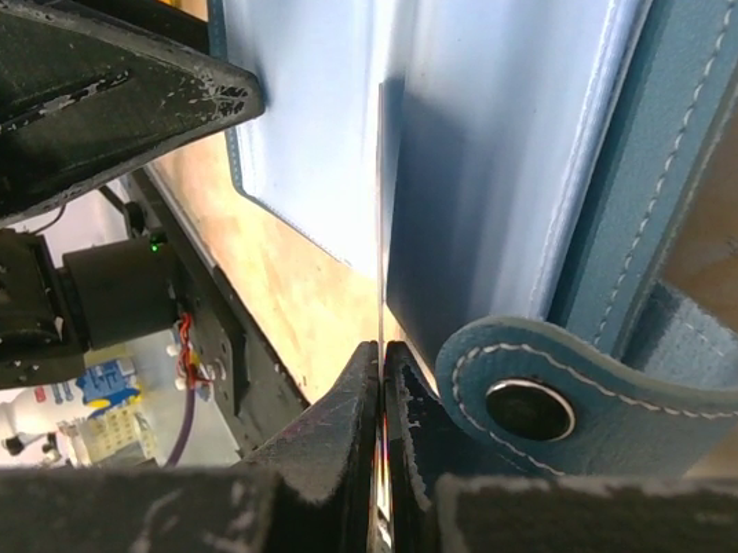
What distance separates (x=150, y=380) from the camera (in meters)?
0.671

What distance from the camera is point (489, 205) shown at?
101mm

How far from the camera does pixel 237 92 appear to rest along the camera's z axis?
0.168m

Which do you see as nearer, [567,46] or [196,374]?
[567,46]

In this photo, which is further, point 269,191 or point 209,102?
point 269,191

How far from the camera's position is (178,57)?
159 millimetres

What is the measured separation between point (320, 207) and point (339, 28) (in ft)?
0.167

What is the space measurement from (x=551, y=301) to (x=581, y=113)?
1.17 inches

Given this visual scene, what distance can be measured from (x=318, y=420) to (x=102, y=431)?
82.5cm

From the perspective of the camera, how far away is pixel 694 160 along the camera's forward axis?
2.71 inches

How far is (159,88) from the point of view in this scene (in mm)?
164

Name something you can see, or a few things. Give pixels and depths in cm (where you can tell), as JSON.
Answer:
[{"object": "sleeves", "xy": [505, 116], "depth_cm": 9.3}, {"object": "card", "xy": [380, 198]}, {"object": "clasp strap", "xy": [529, 407]}]

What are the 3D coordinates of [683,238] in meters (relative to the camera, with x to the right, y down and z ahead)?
(0.051, -0.006, 0.093)

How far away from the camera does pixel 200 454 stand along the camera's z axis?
0.510 meters

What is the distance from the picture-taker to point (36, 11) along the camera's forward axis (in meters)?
0.145

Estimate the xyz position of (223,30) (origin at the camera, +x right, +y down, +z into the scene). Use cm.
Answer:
(-4.1, -7.0, 17.1)

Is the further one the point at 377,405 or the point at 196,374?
the point at 196,374

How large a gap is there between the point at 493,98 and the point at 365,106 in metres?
0.048
